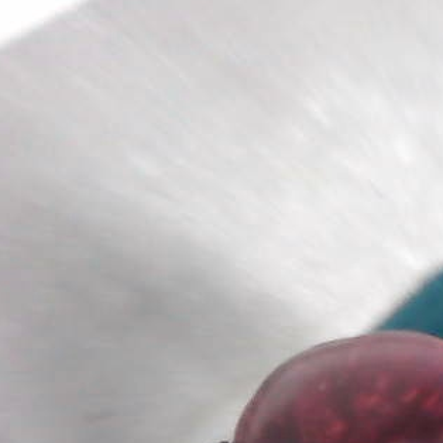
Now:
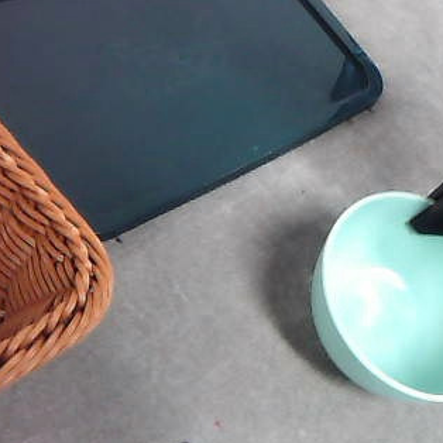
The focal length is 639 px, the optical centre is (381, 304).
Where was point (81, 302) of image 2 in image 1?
out of view
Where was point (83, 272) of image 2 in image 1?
out of view
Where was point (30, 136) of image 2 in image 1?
out of view
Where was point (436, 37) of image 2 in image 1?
out of view
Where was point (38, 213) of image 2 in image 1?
out of view
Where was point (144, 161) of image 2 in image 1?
out of view
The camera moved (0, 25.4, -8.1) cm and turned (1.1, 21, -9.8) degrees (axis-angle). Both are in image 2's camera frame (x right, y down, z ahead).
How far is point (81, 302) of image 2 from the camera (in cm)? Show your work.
Match in image 1: out of view, so can't triangulate
Depth by eye: about 25.5 cm
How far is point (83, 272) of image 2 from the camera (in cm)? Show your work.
Match in image 1: out of view, so can't triangulate
Depth by eye: about 26.0 cm
